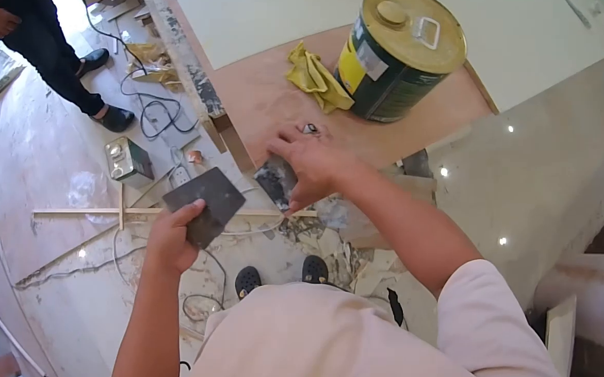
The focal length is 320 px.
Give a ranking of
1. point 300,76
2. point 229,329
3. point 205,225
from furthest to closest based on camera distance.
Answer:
point 300,76
point 205,225
point 229,329

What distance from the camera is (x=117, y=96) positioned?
52.01 inches

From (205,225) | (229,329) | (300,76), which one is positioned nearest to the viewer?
(229,329)

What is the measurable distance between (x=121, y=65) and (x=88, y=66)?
185mm

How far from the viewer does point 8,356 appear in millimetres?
1046

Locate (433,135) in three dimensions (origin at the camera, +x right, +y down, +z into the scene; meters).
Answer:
(0.260, -0.110, 0.589)

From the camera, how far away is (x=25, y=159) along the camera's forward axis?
1.215 meters

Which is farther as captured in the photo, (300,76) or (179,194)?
(300,76)

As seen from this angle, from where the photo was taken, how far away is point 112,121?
50.35 inches

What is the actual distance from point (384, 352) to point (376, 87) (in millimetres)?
373

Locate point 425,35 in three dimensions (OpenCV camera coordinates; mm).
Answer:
(176, -222, 390)

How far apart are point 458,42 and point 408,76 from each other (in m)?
0.115

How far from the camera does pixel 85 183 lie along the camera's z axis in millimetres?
1210

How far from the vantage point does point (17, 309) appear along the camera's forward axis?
112.5cm

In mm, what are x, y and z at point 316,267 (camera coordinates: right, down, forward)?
(62, 319, 1265)

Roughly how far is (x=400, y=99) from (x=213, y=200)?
12.92 inches

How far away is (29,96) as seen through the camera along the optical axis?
4.207 ft

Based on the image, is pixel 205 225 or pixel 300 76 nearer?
pixel 205 225

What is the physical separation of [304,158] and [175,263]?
0.236m

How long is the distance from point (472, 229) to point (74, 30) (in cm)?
250.5

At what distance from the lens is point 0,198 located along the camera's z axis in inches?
45.90

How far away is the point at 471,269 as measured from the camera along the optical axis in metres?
0.296
